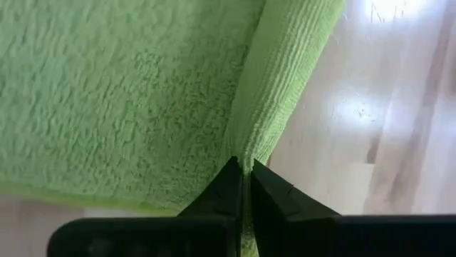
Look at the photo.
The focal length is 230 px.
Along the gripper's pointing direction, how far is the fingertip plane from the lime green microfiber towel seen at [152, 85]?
About 7 millimetres.
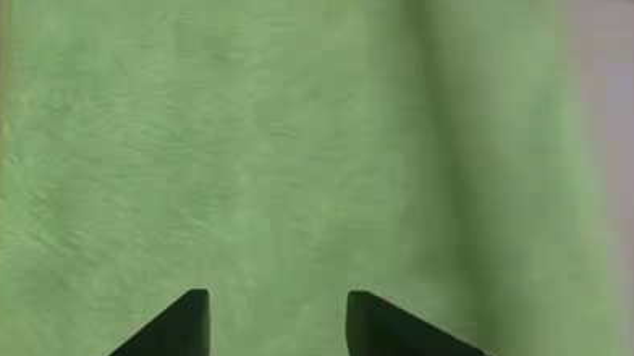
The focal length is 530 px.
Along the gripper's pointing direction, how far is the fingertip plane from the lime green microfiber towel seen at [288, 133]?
About 85 millimetres.
